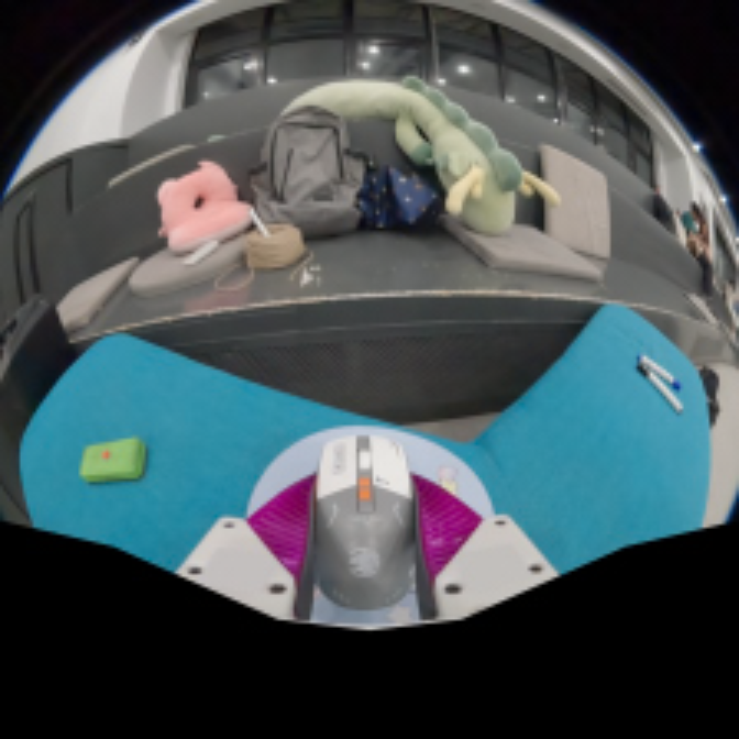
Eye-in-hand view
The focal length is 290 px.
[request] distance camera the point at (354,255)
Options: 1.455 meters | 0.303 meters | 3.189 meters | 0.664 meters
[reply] 0.664 meters
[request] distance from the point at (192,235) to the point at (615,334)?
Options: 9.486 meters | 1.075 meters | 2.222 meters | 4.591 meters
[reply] 1.075 meters
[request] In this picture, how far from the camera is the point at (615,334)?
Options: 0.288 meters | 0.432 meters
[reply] 0.432 meters
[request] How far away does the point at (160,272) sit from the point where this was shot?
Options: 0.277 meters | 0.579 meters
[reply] 0.579 meters
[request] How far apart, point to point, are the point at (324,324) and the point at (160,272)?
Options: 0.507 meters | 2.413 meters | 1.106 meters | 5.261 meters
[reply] 0.507 meters
